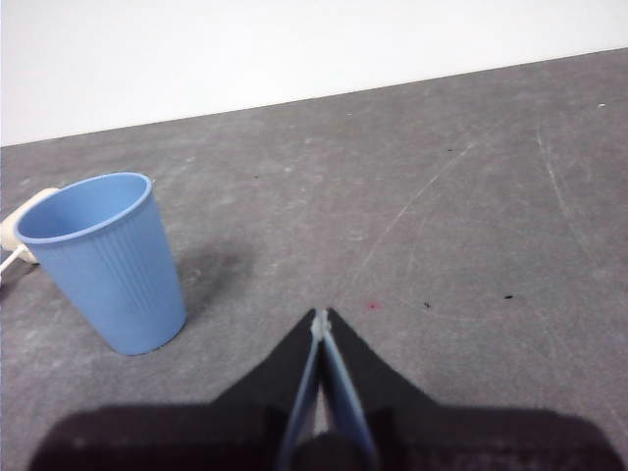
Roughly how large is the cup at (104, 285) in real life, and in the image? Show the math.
Physical size ≈ 11.7 cm
Opposite edges: (76, 183), (124, 353)
Apparent size = √((124 − 76)² + (353 − 183)²) = 177 px
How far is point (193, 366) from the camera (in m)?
0.29
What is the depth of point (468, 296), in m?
0.30
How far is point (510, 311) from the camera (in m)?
0.28
